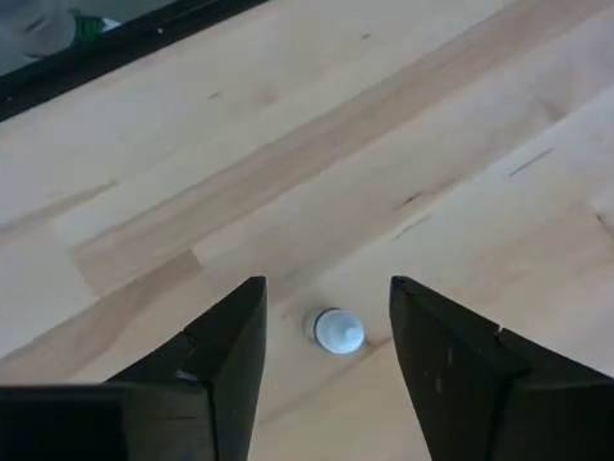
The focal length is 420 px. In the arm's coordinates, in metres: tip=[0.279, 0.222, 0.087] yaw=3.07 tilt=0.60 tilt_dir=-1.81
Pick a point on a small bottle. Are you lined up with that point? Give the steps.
Small bottle: pixel (334, 328)
Spot straight below the gripper: (297, 312)
Offset right in the picture ≈ 0.011 m
Offset up in the picture ≈ -0.007 m
Picture right, in the arm's axes = (cos(yaw), sin(yaw)) = (cos(3.07), sin(3.07)) = (-0.997, 0.072)
Picture up, in the arm's axes = (-sin(yaw), cos(yaw)) = (-0.072, -0.997)
Move = offset right · picture right + offset up · picture up = 0.011 · (-0.997, 0.072) + (-0.007) · (-0.072, -0.997) = (-0.010, 0.008) m
Goal = tip + move = (0.279, 0.222) + (-0.010, 0.008) = (0.269, 0.230) m
Distance to move = √((-0.010)² + 0.008²) = 0.013 m
Lined up (within 0.02 m)? 0.013 < 0.02, so yes
